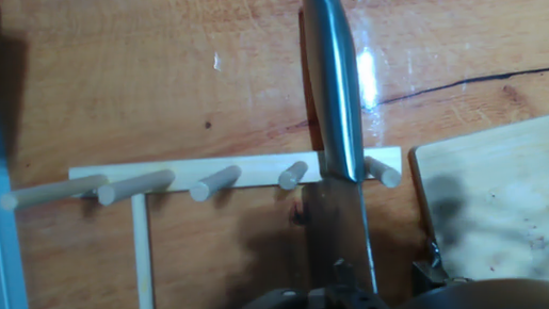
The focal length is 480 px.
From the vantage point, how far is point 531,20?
0.308m

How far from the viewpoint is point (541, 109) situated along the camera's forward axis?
0.308 metres

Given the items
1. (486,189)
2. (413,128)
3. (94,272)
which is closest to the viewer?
(486,189)

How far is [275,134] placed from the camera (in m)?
0.324

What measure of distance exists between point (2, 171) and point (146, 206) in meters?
0.102

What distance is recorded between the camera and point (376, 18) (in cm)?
31.7

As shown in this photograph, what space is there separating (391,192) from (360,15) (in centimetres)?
11.9

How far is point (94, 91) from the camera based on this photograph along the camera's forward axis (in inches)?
13.16

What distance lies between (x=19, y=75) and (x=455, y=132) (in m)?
0.295

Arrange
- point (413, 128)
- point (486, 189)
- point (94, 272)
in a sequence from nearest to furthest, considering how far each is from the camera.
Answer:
1. point (486, 189)
2. point (413, 128)
3. point (94, 272)

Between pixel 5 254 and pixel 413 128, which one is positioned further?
pixel 5 254

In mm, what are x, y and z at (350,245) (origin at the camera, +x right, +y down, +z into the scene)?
(41, 49, 258)

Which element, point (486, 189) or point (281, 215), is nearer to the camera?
point (486, 189)

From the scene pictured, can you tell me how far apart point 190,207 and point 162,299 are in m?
0.067

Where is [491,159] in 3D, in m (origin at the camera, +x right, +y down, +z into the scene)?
(0.135, 0.003, 0.294)

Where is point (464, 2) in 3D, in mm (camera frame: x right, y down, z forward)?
(124, -99, 312)

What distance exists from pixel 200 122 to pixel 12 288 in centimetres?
17.5

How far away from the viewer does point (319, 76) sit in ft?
0.871

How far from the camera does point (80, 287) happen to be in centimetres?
33.7

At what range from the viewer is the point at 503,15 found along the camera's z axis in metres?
0.309

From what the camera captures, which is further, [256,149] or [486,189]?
[256,149]

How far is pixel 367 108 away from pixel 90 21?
0.194 meters

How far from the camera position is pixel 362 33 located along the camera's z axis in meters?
0.318
